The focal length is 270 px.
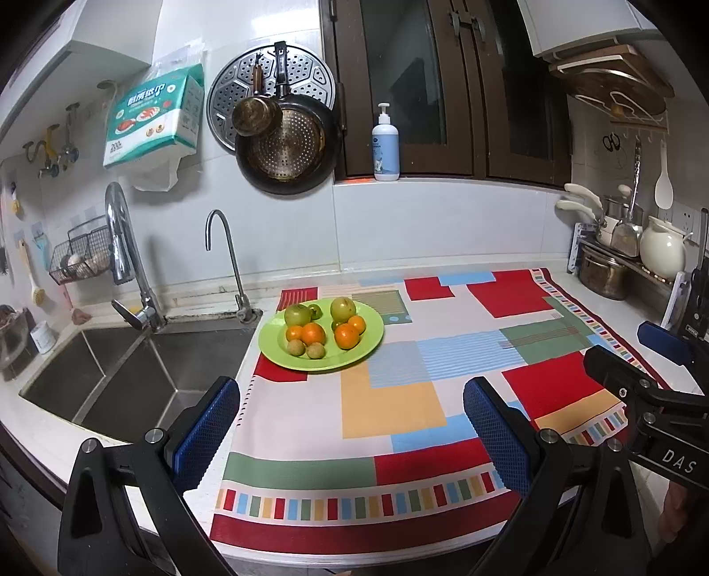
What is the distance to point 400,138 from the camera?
58.3 cm

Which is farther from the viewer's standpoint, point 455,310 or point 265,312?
point 265,312

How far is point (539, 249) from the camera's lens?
2.141ft

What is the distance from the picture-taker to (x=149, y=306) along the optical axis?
0.547 m

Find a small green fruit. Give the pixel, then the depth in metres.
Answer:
(316, 310), 0.523 metres

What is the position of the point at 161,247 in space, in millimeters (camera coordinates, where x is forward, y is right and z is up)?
(587, -504, 144)

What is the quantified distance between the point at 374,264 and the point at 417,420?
41.9cm

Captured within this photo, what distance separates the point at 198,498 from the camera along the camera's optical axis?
205 mm

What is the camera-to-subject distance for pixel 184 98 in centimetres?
35.6

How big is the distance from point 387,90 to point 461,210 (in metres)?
0.358

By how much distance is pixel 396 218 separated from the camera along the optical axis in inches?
23.72

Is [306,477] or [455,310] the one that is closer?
[306,477]

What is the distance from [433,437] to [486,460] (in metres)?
0.071

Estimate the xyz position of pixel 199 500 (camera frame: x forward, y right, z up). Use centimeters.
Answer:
(20.2, -16.7, -21.9)

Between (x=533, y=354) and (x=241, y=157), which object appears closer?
(x=533, y=354)

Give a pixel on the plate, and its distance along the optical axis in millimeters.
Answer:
(372,343), 426 millimeters

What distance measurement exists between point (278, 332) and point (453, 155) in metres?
0.599

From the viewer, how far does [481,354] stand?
15.82 inches

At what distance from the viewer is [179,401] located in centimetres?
59.9
